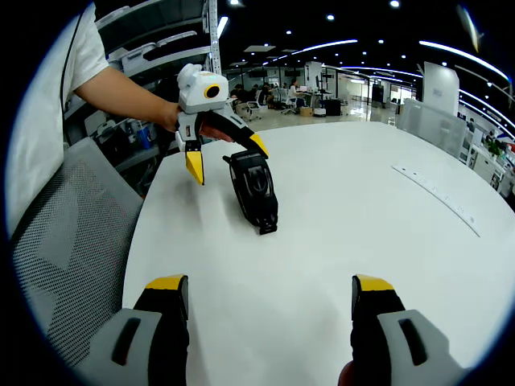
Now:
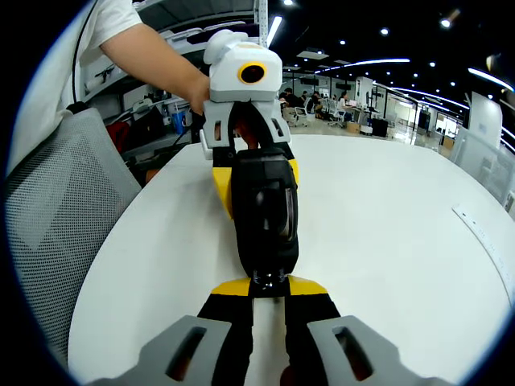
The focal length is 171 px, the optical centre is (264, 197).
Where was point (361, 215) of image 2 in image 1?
[314, 181]
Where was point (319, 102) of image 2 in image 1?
[270, 93]
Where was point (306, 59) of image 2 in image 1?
[253, 53]
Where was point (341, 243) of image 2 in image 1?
[303, 199]
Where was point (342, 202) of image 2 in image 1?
[299, 175]
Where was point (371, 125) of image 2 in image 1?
[324, 107]
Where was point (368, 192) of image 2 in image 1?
[318, 166]
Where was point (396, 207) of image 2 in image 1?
[341, 172]
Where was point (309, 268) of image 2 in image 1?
[286, 215]
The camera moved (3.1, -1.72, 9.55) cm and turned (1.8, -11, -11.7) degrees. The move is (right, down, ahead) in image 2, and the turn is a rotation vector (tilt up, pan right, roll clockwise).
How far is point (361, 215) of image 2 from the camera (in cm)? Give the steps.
In image 1: (314, 181)
Lens distortion: too large to triangulate
Depth by eye ≈ 18.5 cm
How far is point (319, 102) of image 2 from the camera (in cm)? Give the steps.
In image 1: (270, 93)
Lens distortion: too large to triangulate
Depth by eye ≈ 445.0 cm
